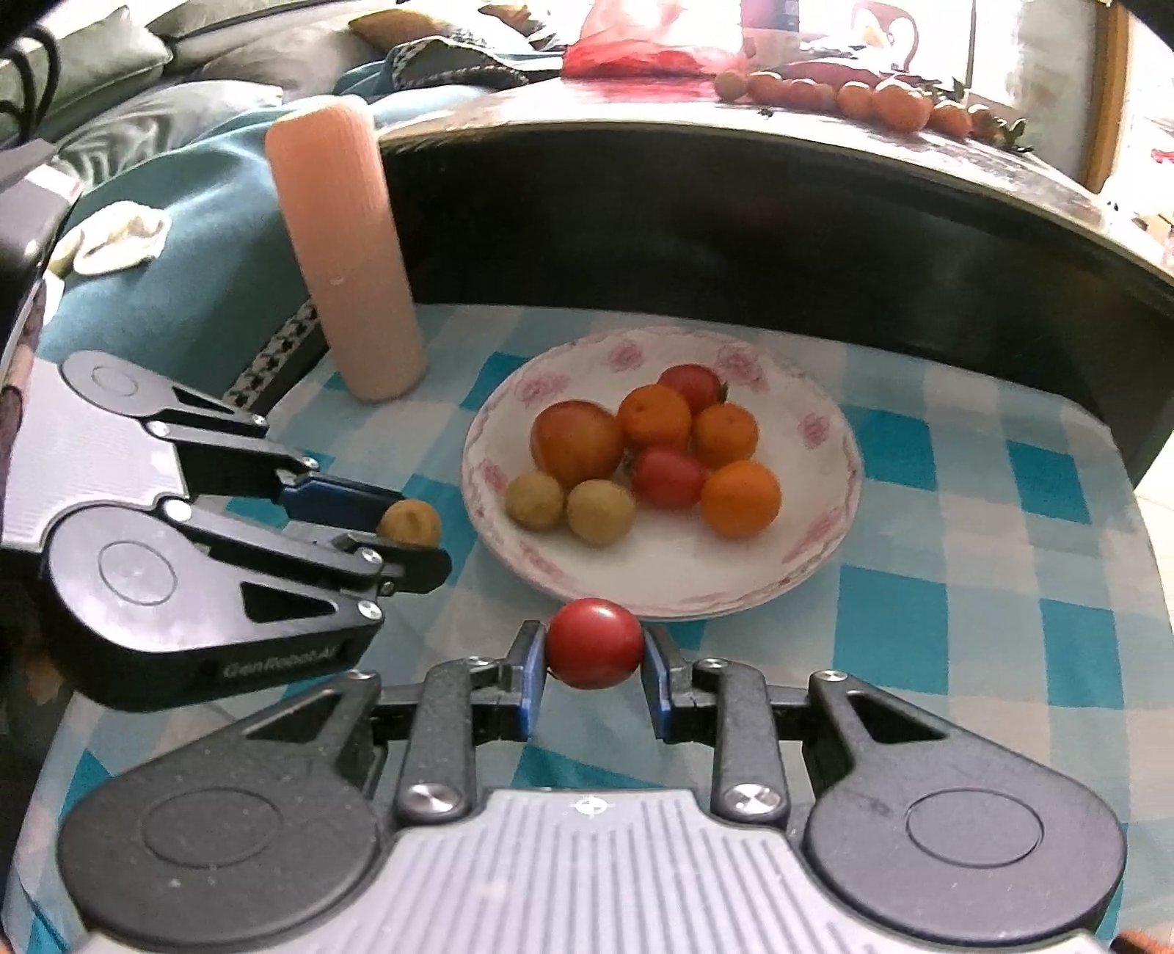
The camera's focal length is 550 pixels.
To swap the places of the larger orange-red fruit seen at column 577, row 442 and the tall peach ribbed cylinder seen at column 351, row 250, which way in the image must the larger orange-red fruit seen at column 577, row 442 move, left or right?
(A) right (B) left
(B)
If a sideways scanning beam hits the tall peach ribbed cylinder seen at column 351, row 250 after the small red tomato seen at column 595, row 643, is it travelling toward the right or left?
(A) right (B) left
(B)
Should the photographer's focus distance for the small red tomato seen at column 595, row 643 be set nearer or farther compared with that for the tall peach ribbed cylinder seen at column 351, row 250?
(A) farther (B) nearer
(B)
Put a dot at the midpoint of the tan longan and the small red tomato seen at column 595, row 643: is the tan longan to the dot's right or left?
(A) left (B) right
(A)
